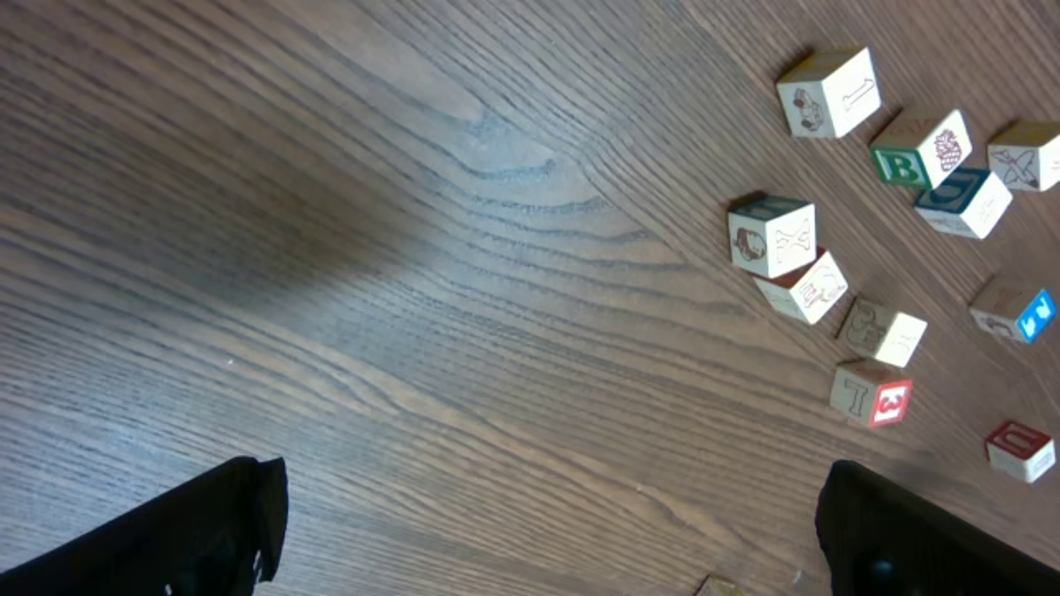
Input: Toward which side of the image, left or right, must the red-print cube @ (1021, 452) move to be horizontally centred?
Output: left
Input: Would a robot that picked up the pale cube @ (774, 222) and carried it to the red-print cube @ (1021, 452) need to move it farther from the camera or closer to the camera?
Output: farther
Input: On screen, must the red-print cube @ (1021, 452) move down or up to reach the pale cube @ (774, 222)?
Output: up
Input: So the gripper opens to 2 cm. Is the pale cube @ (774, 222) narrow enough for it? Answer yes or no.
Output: No
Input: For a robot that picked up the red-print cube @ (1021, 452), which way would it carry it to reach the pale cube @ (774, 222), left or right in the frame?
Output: left
